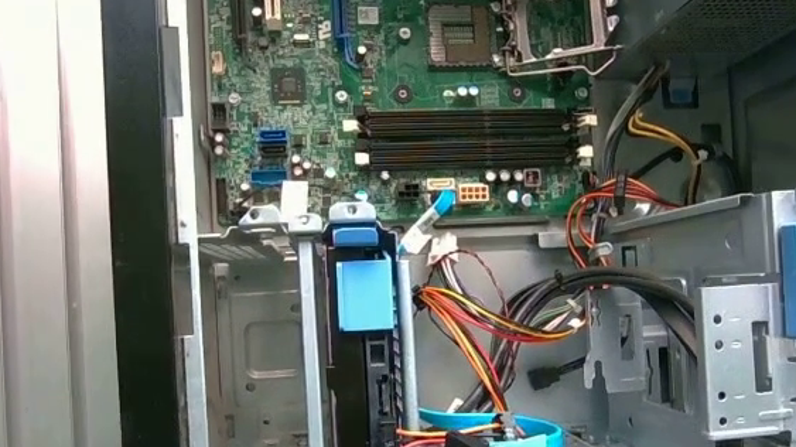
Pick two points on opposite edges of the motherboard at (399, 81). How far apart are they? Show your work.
Physical size ≈ 24.4 cm
Endpoints: (211, 81), (588, 81)
Size in pixels = 588 − 211 = 377 px
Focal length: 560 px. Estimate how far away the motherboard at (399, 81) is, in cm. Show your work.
Depth = focal length × physical size ÷ size in pixels = 560 × 24.4 ÷ 377 = 36.2 cm
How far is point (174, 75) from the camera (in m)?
0.19
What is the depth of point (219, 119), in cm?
33.7
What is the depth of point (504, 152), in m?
0.36
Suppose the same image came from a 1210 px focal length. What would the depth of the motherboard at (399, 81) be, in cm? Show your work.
Depth = focal length × physical size ÷ size in pixels = 1210 × 24.4 ÷ 377 = 78.3 cm
